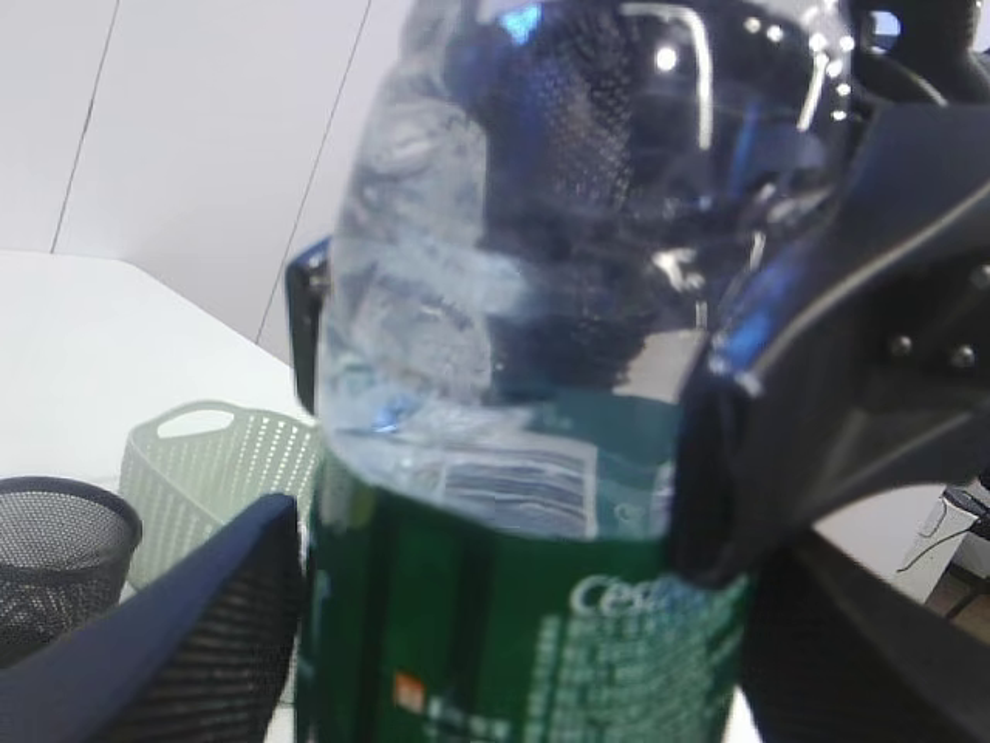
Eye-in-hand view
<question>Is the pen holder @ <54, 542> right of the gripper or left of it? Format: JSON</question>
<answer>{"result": "left"}</answer>
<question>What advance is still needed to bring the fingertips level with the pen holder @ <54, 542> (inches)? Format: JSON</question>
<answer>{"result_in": 9.1}</answer>
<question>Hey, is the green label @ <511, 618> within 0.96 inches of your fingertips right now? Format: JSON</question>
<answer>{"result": false}</answer>
